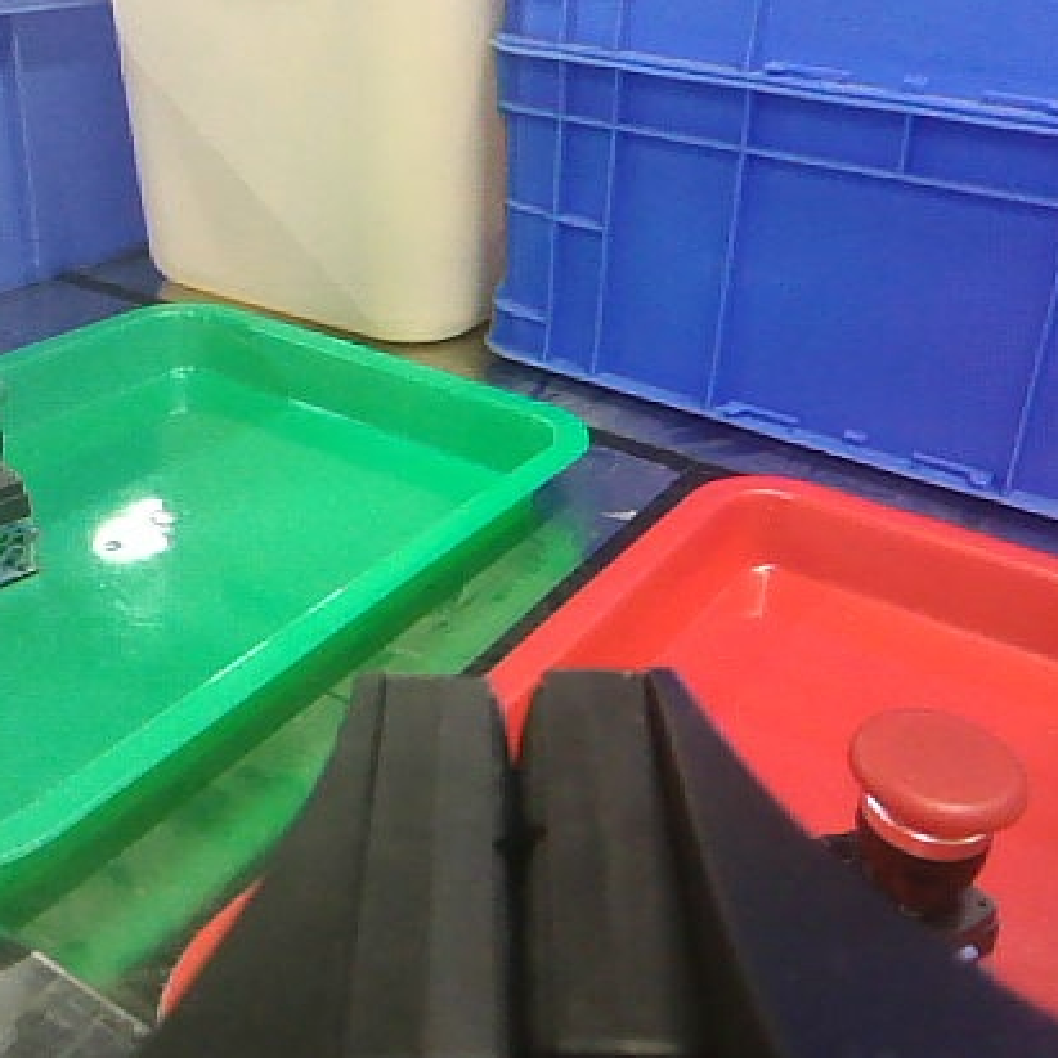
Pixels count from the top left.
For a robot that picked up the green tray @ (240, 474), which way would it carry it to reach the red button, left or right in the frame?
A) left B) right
B)
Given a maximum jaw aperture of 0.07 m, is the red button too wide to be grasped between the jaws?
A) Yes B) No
B)
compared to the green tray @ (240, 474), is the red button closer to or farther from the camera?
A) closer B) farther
A)
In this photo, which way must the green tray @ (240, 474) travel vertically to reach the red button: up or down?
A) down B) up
A)
